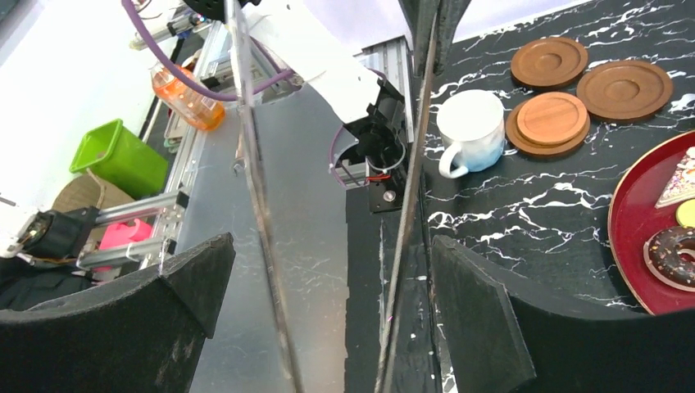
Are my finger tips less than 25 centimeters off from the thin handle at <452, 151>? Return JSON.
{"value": false}
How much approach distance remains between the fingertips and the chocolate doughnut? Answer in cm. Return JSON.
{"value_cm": 11.5}
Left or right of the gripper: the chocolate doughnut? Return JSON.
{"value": "right"}
